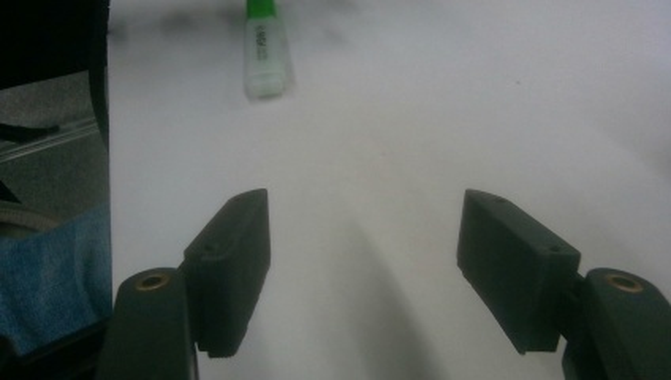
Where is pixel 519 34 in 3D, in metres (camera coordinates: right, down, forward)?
(0.137, -0.115, 0.253)

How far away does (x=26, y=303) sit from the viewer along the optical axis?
20.6 centimetres

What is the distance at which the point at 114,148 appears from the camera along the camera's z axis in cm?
21.1

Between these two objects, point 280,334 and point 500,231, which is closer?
point 500,231

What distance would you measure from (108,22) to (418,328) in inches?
13.58

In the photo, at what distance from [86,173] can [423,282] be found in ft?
4.33

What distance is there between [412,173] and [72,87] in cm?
170.1

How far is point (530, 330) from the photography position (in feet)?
0.23

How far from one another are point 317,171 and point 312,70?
9.1cm

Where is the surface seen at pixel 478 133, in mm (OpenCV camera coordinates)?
(84, -33, 200)

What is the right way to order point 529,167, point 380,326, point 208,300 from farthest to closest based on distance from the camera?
1. point 529,167
2. point 380,326
3. point 208,300

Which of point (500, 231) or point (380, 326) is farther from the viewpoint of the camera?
point (380, 326)

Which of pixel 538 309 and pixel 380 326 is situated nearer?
pixel 538 309

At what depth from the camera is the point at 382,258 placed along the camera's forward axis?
160mm

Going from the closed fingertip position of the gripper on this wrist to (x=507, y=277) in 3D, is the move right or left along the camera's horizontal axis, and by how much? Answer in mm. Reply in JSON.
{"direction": "right", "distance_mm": 30}

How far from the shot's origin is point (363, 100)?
0.726ft

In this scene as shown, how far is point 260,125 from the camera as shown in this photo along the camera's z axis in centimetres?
21.4

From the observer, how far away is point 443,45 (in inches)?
9.85

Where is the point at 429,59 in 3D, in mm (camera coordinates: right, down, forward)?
(67, -92, 242)

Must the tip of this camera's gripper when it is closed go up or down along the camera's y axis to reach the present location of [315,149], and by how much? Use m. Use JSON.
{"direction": "up", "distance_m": 0.030}

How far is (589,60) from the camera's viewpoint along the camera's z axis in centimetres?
23.1

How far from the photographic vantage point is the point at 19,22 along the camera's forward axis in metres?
1.19

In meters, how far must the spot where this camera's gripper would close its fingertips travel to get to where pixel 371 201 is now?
0.07

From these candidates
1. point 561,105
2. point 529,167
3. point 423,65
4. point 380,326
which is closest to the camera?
point 380,326

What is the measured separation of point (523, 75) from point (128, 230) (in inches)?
10.05

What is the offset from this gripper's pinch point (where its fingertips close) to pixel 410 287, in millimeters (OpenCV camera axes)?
(25, 37, 39)

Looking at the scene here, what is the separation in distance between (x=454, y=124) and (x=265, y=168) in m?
0.12
